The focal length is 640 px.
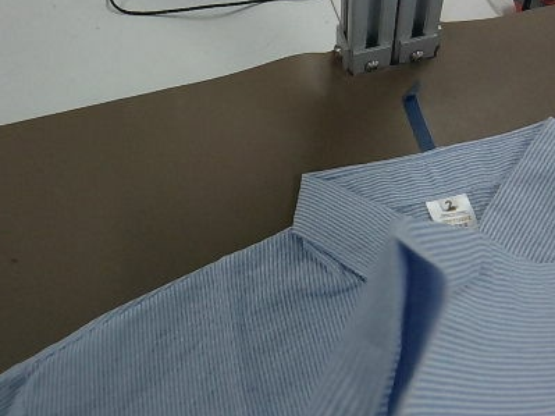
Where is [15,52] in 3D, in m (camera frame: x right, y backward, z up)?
(-0.275, -0.652, 0.164)

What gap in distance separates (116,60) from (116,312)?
33.7 cm

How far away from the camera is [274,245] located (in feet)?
1.313

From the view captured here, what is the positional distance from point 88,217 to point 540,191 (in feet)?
0.935

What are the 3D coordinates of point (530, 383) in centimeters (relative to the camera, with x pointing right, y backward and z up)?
(12.2, -32.8, -8.5)

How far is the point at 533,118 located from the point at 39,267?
33.6 cm

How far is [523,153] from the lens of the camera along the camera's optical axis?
1.363 ft

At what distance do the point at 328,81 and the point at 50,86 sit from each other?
1.021 ft

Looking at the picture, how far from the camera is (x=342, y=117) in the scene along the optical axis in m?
0.445

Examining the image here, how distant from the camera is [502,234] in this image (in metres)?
0.392

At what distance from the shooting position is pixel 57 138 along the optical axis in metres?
0.453

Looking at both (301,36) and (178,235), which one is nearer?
(178,235)

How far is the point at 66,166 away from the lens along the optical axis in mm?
440

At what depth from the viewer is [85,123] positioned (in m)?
0.459

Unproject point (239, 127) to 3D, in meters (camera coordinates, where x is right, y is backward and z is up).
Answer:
(-0.026, -0.447, 0.057)

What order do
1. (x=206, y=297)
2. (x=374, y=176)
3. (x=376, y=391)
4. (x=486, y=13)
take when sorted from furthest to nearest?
(x=486, y=13) → (x=374, y=176) → (x=206, y=297) → (x=376, y=391)

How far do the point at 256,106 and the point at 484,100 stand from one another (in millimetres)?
156

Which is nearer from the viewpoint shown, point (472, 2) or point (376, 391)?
point (376, 391)

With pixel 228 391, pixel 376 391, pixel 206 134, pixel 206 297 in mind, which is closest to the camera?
pixel 376 391

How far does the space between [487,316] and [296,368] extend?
104 mm

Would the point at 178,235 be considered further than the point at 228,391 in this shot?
Yes

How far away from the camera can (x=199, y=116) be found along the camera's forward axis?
455 millimetres

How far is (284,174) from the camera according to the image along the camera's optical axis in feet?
1.397
